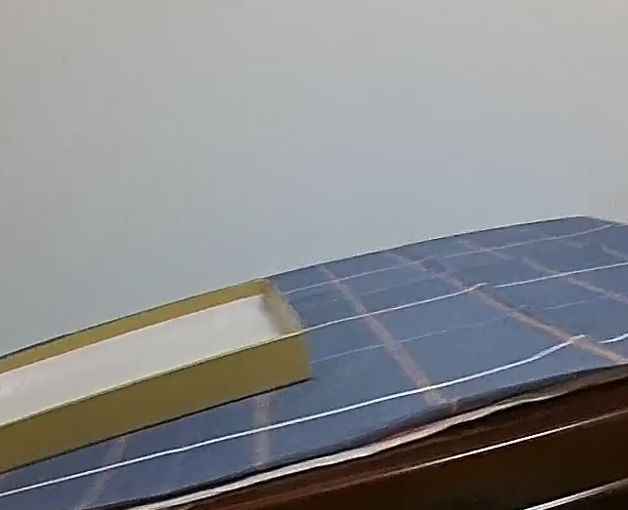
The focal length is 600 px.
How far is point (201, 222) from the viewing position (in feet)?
2.650

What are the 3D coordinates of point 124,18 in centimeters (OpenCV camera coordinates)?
(-24.8, -34.1, 75.4)

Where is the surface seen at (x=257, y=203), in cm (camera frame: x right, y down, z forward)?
(-7.4, -7.1, 81.0)

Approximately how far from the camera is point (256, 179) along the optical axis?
80.7cm

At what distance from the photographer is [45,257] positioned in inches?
31.26

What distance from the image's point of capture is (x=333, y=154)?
81.0 centimetres

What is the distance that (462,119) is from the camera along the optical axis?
81.6 centimetres

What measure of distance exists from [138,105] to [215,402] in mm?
550

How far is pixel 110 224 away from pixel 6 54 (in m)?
0.303

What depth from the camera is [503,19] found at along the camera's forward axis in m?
0.800

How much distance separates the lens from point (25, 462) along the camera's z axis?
331 millimetres

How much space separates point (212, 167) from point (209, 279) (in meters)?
0.155

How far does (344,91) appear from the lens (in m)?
0.800

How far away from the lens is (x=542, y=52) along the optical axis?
2.657 feet

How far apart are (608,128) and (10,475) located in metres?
0.877

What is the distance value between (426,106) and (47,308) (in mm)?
597

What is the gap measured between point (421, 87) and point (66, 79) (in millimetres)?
476

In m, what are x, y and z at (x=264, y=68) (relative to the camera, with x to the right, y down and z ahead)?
(-0.064, -0.257, 0.788)
